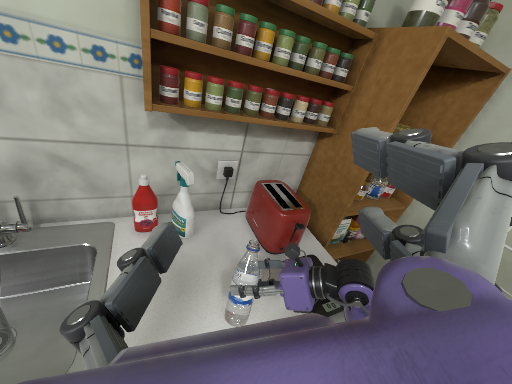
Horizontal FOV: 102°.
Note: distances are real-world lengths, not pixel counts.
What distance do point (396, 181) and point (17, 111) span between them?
808 millimetres

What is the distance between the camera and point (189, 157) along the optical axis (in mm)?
768

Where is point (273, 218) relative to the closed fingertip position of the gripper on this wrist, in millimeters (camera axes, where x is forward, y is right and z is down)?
(596, 58, 81)

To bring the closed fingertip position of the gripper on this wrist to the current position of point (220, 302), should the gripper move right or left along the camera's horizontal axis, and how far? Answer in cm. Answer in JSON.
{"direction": "left", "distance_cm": 10.7}

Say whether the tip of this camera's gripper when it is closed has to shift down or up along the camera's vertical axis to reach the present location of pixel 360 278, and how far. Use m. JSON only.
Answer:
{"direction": "down", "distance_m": 0.144}

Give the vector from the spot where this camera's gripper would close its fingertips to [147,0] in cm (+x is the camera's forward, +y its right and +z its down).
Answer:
(28.7, -23.0, -41.0)

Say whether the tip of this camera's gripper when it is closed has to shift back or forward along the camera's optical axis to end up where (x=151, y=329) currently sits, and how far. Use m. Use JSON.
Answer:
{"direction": "forward", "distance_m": 0.365}

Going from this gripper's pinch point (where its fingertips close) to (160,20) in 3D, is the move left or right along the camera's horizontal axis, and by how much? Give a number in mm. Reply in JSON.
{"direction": "left", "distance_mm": 224}

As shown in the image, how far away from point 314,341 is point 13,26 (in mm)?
768

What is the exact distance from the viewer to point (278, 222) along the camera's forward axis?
73.0 centimetres

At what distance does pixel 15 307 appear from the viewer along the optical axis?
2.050ft

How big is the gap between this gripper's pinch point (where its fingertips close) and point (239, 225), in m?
0.774

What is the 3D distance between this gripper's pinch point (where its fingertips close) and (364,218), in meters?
0.068

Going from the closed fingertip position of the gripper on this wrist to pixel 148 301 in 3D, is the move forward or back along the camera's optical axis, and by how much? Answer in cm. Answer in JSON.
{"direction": "back", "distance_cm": 3.7}

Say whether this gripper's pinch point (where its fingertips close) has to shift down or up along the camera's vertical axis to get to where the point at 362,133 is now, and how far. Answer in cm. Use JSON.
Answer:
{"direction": "up", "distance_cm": 4.5}

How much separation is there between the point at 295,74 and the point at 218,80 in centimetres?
24.3

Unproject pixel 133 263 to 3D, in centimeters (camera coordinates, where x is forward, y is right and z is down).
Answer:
(11.5, -6.7, 3.9)

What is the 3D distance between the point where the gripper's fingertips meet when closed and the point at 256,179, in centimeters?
81.3

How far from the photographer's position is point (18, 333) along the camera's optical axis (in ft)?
1.896

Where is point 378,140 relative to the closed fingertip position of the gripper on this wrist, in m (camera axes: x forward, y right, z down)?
(-0.048, 0.053, -0.037)
